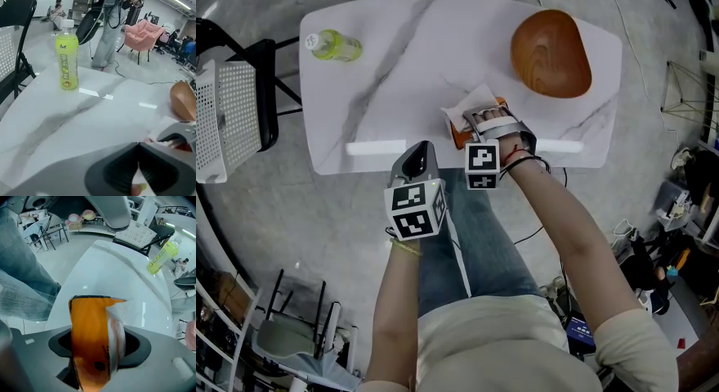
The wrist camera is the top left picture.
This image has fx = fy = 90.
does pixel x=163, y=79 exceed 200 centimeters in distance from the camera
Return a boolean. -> false
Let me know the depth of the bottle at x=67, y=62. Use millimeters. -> 269 millimeters
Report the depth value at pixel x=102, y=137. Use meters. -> 0.243 meters
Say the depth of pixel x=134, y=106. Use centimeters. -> 32.0 centimeters
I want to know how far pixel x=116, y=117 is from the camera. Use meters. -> 0.287 meters
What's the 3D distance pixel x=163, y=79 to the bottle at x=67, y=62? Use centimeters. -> 163.9 centimeters
